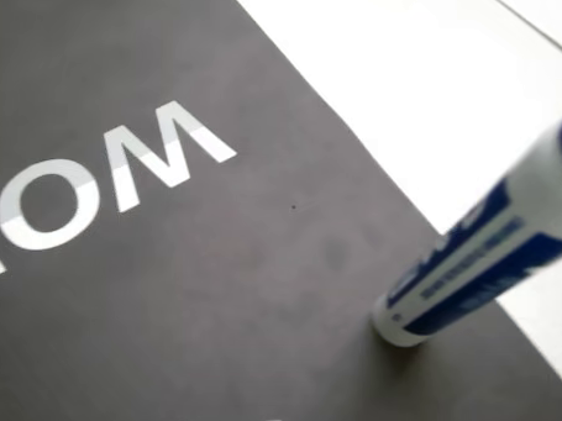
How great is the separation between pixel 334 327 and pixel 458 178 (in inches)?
2.87

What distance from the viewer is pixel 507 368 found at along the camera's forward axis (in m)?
0.134

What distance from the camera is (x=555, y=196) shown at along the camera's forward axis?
68 mm

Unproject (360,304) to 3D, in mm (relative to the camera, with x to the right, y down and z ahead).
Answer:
(26, 31, 141)

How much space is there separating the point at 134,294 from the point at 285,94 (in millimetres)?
100

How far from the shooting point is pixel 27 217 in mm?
151

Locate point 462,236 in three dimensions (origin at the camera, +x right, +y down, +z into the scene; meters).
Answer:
(0.036, 0.005, 0.089)

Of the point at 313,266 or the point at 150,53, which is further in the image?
the point at 150,53

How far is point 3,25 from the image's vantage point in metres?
0.193

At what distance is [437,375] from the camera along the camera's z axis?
132 millimetres

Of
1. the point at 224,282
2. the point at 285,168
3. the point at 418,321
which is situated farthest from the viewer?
the point at 285,168

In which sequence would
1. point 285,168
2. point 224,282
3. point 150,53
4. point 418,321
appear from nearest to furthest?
point 418,321 → point 224,282 → point 285,168 → point 150,53

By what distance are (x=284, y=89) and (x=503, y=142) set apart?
0.280 feet

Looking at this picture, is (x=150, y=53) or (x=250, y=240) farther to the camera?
(x=150, y=53)

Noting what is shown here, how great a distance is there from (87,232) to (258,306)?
6.8 cm

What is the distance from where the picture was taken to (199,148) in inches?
6.55

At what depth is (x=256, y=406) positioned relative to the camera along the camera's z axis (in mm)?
125

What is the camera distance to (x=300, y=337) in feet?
0.444

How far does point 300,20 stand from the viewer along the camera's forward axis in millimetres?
200

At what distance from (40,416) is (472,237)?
0.129 m

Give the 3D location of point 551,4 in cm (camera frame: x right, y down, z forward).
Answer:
(11.9, -9.1, 20.9)

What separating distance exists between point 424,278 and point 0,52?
0.650ft
